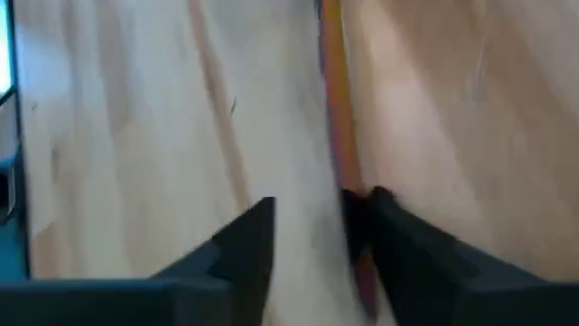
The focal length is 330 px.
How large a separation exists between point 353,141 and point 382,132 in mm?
11

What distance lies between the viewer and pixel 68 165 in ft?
0.77

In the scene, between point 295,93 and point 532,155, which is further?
point 295,93

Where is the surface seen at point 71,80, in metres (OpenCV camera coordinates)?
(-0.156, -0.059, 0.237)

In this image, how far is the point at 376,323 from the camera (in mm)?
105

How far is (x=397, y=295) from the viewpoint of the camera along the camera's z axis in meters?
0.09

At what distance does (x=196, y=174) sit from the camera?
0.514 ft

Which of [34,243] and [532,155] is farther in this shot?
[34,243]

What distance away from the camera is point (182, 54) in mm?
166

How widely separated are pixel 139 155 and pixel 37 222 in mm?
146

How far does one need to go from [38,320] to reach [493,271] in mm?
69

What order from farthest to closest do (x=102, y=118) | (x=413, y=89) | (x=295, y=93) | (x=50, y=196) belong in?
(x=50, y=196), (x=102, y=118), (x=295, y=93), (x=413, y=89)

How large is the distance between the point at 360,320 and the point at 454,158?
0.06m

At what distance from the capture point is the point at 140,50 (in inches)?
7.37

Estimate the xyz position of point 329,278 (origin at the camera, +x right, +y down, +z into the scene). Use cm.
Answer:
(1.4, 3.9, 11.3)

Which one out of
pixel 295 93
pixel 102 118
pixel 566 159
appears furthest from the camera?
pixel 102 118

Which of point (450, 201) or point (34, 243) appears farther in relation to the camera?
point (34, 243)

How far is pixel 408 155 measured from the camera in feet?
0.33

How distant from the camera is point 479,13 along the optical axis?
3.58 inches

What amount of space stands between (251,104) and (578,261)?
11.5cm

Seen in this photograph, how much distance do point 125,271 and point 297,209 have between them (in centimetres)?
12.2

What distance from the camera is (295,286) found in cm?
12.1

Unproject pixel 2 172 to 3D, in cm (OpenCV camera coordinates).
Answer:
(-22.9, 0.8, 26.7)
